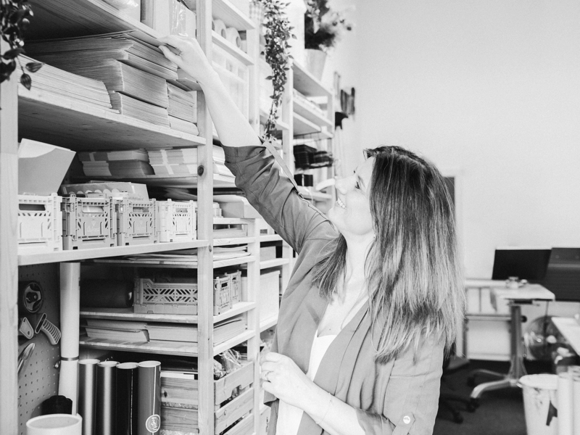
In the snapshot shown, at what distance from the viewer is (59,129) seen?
1227 millimetres

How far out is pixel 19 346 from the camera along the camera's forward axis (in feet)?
4.22

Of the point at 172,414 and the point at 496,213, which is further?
the point at 496,213

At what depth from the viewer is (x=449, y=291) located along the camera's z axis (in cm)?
134

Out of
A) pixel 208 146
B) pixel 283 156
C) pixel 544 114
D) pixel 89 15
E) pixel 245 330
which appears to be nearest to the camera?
pixel 89 15

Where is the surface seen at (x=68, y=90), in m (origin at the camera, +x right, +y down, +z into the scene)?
(-0.44, -0.25, 1.03)

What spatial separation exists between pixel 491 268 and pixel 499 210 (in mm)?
637

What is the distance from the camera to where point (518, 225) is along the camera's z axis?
5.67 meters

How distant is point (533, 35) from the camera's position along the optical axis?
5728 mm

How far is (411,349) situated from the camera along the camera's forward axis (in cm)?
125

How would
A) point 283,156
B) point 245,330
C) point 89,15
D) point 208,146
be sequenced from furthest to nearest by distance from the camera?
point 283,156 > point 245,330 > point 208,146 > point 89,15

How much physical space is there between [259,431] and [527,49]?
5.25 metres

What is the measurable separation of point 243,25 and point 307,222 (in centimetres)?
93

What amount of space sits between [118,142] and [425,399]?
1038mm

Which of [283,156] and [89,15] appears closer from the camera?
[89,15]

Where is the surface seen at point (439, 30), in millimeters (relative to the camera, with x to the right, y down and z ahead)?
(1688, -2106, 5961)

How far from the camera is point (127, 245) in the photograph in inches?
48.2

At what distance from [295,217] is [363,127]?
15.7ft

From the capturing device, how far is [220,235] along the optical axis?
6.18ft

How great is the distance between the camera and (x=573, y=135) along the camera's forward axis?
560 cm

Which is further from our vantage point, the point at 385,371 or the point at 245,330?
the point at 245,330

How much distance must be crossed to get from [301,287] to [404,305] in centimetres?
31

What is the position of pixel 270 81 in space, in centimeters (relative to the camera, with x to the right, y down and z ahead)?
(-9, -63, 241)
